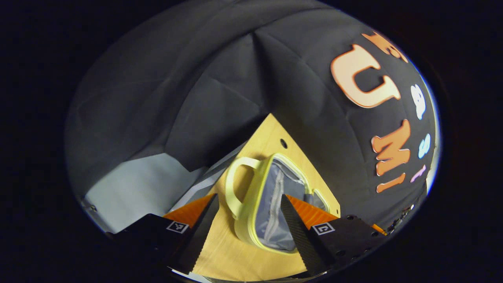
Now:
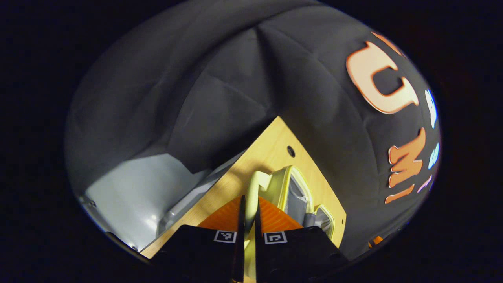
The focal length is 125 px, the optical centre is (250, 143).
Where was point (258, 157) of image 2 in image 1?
[257, 149]
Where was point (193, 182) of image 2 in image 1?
[190, 180]
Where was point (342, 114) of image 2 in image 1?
[327, 110]
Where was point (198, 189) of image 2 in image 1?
[196, 186]
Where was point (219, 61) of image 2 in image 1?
[217, 65]
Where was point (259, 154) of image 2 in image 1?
[257, 146]
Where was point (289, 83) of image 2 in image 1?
[279, 84]
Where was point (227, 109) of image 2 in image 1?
[224, 108]
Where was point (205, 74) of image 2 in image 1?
[204, 76]
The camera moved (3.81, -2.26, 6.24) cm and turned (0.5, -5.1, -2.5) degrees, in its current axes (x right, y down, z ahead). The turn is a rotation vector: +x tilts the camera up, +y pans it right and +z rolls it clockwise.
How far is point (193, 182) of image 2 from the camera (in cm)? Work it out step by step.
Same point in image 1: (190, 180)
Lens distortion: too large to triangulate
Depth ~ 100.1 cm
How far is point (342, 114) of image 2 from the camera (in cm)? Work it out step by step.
Same point in image 1: (327, 110)
Lens distortion: too large to triangulate
Depth ~ 40.5 cm
